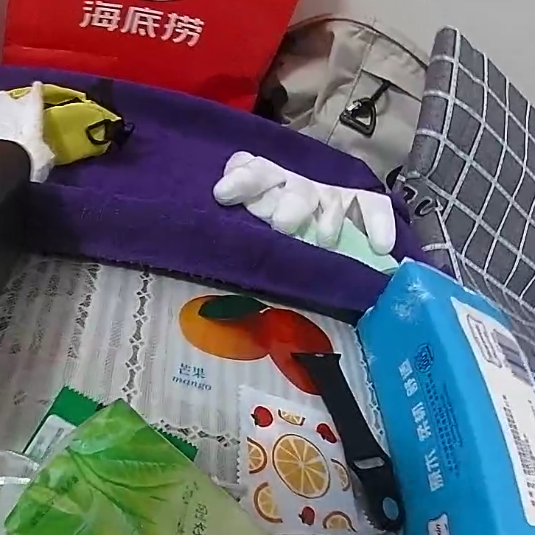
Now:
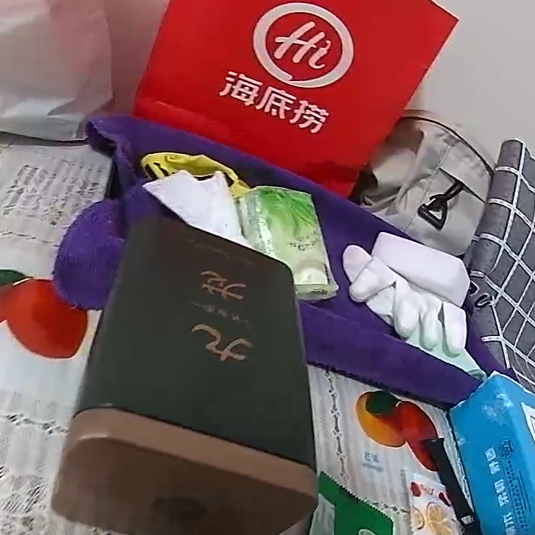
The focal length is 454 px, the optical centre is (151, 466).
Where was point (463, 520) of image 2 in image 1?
[358, 464]
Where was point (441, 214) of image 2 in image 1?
[369, 120]
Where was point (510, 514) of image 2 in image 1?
[433, 453]
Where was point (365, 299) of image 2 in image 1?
[241, 201]
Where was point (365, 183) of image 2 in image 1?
[279, 101]
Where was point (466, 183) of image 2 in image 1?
[395, 81]
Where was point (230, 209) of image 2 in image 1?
[31, 119]
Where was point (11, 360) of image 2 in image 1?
out of view
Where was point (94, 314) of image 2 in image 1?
out of view
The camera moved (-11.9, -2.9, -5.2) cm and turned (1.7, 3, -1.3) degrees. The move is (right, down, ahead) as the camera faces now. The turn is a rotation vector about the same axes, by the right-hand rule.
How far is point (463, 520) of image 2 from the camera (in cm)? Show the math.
Match in image 1: (358, 464)
Lens distortion: too large to triangulate
Depth by eye ≈ 24.2 cm
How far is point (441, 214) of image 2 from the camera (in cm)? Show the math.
Match in image 1: (369, 120)
Lens distortion: too large to triangulate
Depth by eye ≈ 34.7 cm
